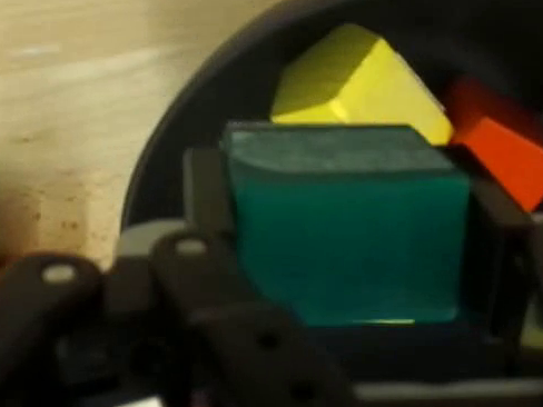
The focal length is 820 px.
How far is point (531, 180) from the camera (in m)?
0.240
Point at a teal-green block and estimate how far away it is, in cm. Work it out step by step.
Location: (346, 249)
Endpoints: (235, 223), (469, 228)
Span in the image = √((469 - 235)² + (228 - 223)²) = 234 px
Physical span ≈ 4.1 cm
Distance = focal length · physical span / span in the image = 820 · 4.1 / 234 = 14.4 cm
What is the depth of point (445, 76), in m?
0.261
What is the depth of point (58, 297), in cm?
11.0
